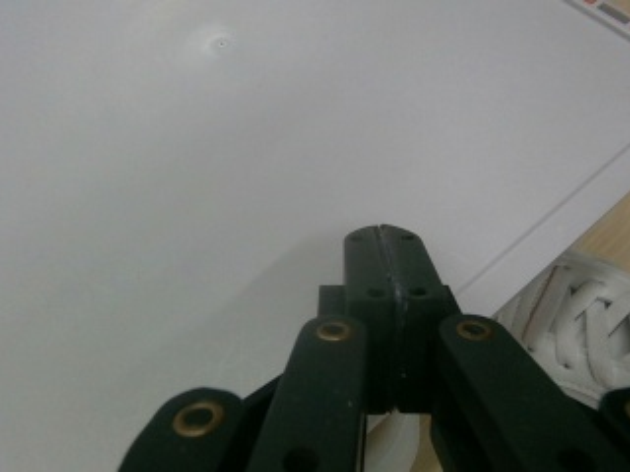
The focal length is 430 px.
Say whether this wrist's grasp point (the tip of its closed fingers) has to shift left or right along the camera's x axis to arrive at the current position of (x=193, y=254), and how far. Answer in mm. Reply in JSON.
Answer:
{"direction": "left", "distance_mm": 50}

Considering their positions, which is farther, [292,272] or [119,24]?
[119,24]

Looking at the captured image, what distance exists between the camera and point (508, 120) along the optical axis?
0.134 meters

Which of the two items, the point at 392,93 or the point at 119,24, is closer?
the point at 392,93

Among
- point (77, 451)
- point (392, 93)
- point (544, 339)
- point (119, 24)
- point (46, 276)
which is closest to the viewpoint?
point (77, 451)

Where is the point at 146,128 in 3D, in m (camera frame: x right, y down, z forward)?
(-0.056, -0.036, 0.145)

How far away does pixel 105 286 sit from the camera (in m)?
0.120

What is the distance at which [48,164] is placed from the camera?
140 millimetres

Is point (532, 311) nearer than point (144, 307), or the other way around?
point (144, 307)

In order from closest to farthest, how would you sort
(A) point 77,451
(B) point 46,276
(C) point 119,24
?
(A) point 77,451
(B) point 46,276
(C) point 119,24

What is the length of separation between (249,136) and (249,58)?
3.6cm

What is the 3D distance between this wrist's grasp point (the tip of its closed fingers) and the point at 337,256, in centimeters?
1.2

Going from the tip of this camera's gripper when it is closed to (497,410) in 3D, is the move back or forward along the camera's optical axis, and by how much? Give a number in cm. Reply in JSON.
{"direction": "back", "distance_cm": 6.1}

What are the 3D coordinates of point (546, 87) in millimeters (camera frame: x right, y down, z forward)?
(78, -50, 139)

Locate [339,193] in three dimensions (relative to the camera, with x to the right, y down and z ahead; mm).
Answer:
(8, -13, 129)

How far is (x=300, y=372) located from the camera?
0.060m

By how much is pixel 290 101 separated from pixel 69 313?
3.64 inches

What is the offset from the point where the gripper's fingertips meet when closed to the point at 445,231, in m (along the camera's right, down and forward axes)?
(0.021, -0.009, 0.007)

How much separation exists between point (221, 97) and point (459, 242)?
0.307ft

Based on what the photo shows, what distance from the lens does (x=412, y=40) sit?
6.08 inches

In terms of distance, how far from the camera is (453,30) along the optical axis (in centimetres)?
15.5

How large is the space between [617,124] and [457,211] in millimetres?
62

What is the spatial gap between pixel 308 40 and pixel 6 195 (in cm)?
11.2

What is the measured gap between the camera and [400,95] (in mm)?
143

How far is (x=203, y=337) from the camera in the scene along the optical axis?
112 mm

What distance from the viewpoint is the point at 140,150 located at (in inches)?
5.55

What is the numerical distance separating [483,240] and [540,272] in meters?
0.017
